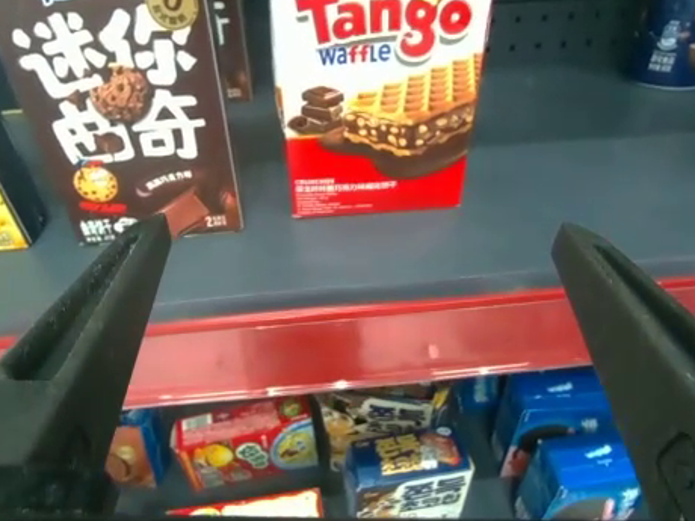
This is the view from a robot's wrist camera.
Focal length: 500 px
Checking the dark blue cylindrical crisp can at <692, 30> against the dark brown cardboard biscuit box at <126, 109>, the farther from the camera turns out to be the dark blue cylindrical crisp can.
Relative to the camera, the red-and-white cardboard waffle box at <384, 91> sits at a depth of 0.244 metres.
In camera coordinates, the spot at pixel <33, 432> has a depth of 0.066 metres.
The distance between the camera and the dark grey metal shelf at <502, 234> comes out to 0.273 metres.
The depth at the spot at pixel <186, 422> is 0.550 metres.
From the viewpoint of this photo, the spot at pixel <633, 319> is 0.095 metres away.
Relative to the camera, the spot at pixel <85, 35> sits at a depth of 0.199 metres.
The z-distance from the camera to the spot at pixel <369, 169> is 0.269 metres.
